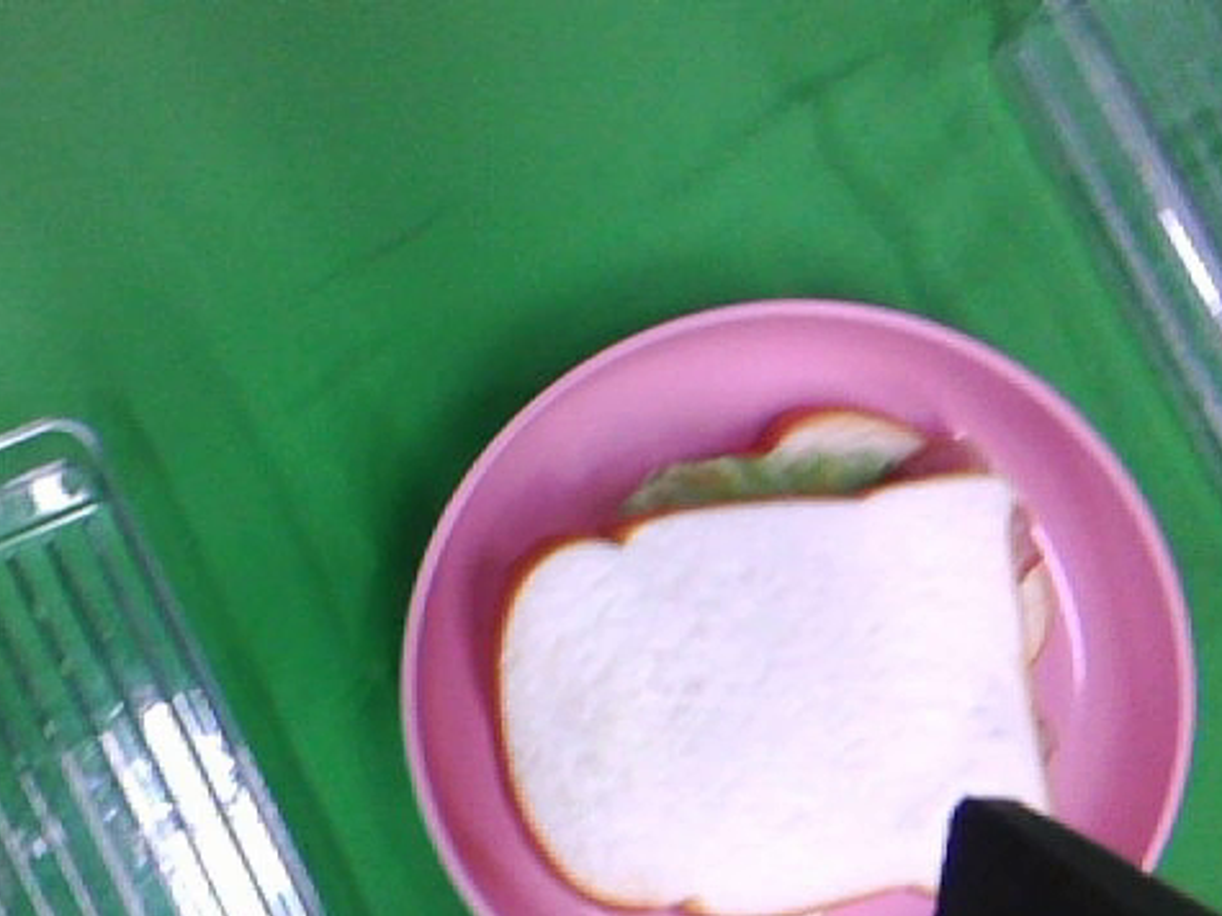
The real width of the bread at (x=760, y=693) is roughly 13.2 centimetres.
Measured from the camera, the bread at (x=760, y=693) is 31.4 centimetres away.
